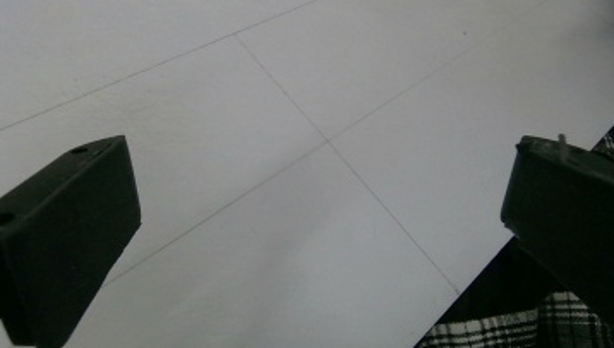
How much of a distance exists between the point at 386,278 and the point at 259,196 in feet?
0.252

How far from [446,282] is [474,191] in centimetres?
6.2

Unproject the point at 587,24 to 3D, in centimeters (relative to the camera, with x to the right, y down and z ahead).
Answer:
(24.5, -13.0, 33.3)

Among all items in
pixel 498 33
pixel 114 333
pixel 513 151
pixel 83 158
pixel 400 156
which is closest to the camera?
pixel 83 158

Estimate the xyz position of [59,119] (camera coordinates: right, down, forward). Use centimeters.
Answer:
(-12.4, -2.7, 18.2)

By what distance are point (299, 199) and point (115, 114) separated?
4.15 inches

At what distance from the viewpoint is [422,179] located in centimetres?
22.0

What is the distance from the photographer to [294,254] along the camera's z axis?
0.181m

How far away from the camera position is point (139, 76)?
0.672 ft

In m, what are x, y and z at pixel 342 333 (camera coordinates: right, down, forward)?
(0.016, 0.074, 0.171)

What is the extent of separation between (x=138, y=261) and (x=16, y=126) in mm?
91

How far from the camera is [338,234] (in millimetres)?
192

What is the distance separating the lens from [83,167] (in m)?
0.070

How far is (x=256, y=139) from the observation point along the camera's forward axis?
20.5 cm

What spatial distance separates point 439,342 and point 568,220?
0.583ft

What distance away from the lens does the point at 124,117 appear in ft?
0.629

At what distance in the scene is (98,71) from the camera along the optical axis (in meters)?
0.200

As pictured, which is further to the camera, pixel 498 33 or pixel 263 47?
pixel 498 33

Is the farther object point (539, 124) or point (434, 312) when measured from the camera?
point (539, 124)

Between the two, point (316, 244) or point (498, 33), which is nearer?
point (316, 244)

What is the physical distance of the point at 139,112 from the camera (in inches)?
7.69

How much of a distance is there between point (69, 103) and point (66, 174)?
14.6cm

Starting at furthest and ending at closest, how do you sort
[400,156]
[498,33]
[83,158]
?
[498,33] → [400,156] → [83,158]
